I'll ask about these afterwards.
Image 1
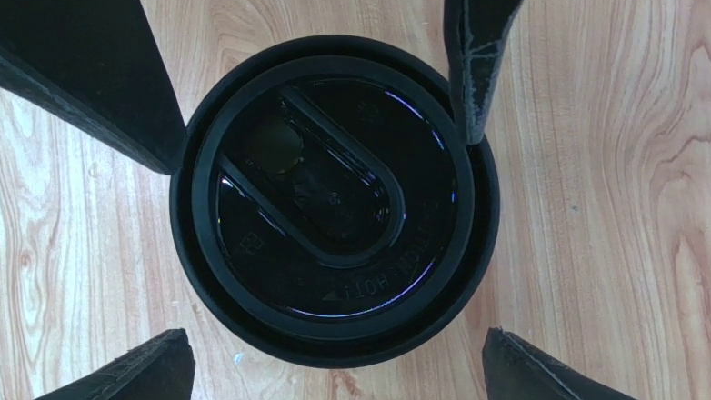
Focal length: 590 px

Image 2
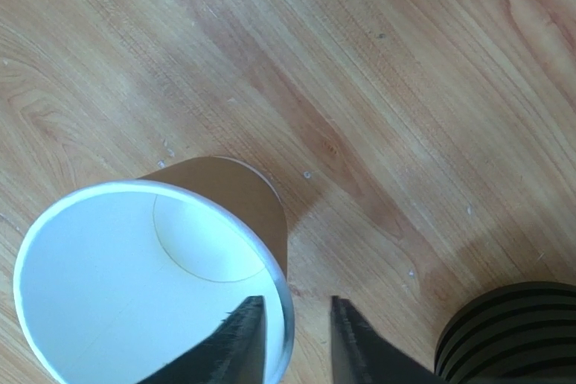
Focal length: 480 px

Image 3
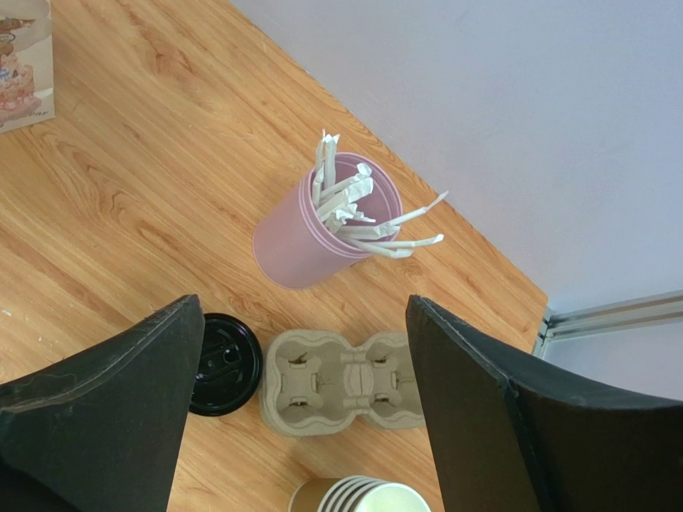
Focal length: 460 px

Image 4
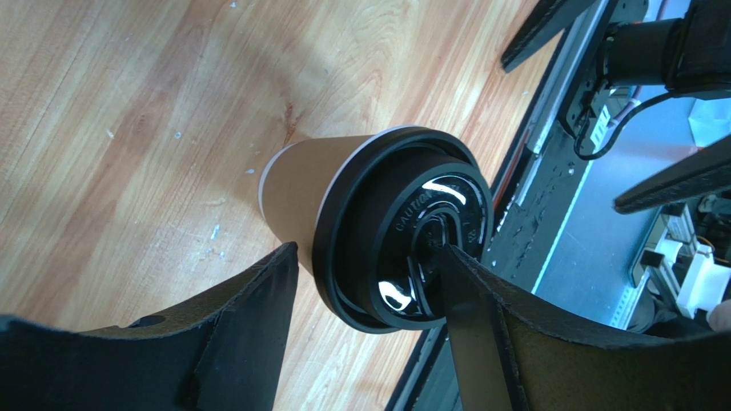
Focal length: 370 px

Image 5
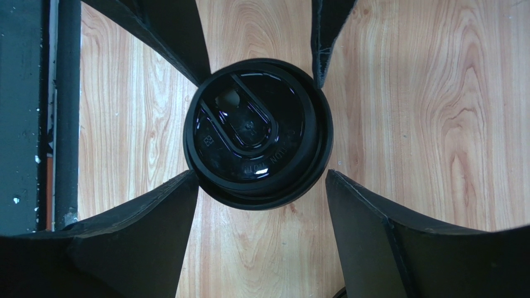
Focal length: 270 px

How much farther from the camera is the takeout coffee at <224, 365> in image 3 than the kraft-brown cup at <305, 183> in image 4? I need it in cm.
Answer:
27.1 centimetres
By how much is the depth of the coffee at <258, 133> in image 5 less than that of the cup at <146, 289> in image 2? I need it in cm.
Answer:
6.7 centimetres
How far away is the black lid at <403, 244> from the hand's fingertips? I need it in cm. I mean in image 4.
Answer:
approx. 2.0 centimetres
